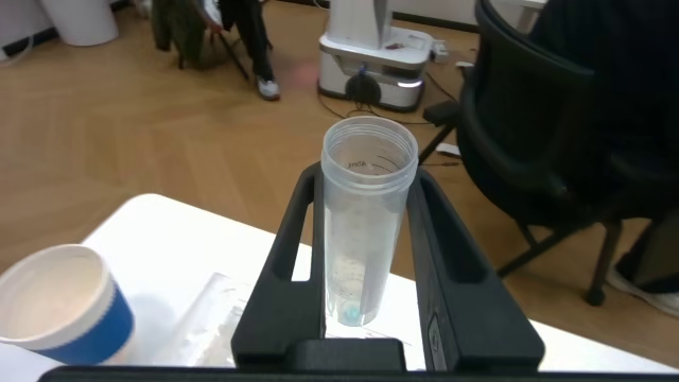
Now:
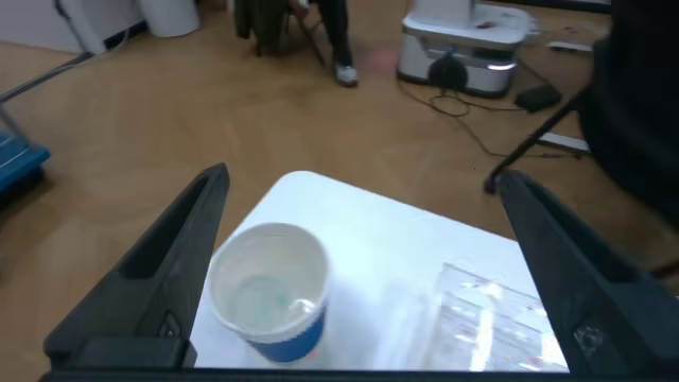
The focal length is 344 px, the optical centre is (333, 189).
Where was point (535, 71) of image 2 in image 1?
[442, 88]
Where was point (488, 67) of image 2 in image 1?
[398, 84]
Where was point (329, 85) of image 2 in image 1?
[252, 99]
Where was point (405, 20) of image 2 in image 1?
[322, 39]
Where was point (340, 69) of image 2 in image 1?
[261, 84]
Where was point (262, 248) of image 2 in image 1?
[53, 269]
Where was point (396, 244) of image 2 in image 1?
[218, 257]
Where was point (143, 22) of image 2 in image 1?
[52, 29]
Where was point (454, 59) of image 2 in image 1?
[367, 77]
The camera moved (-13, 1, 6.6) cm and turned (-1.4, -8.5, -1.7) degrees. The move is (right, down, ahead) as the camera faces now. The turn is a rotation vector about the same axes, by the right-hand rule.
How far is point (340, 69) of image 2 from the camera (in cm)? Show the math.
Match in image 1: (261, 84)
Lens distortion: small
Without the rotation = (261, 84) rotated by (1.4, 8.5, 1.7) degrees = (316, 76)
Disparity in x = 316 − 340 = -24 px
Pixels from centre = 316 − 333 = -17 px
Depth = (focal length × move right − pixels from centre × move ahead) / disparity = (344 × (-13) − (-17) × 6.6) / (-24) = (-4472 − (-112.2)) / (-24) = -4359.8 / (-24) = 181.7 cm
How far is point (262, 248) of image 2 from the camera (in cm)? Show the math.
Match in image 1: (53, 269)
Lens distortion: small
Without the rotation = (53, 269) rotated by (1.4, 8.5, 1.7) degrees = (128, 246)
Disparity in x = 128 − 262 = -134 px
Pixels from centre = 128 − 333 = -205 px
Depth = (focal length × move right − pixels from centre × move ahead) / disparity = (344 × (-13) − (-205) × 6.6) / (-134) = (-4472 − (-1353)) / (-134) = -3119 / (-134) = 23.3 cm
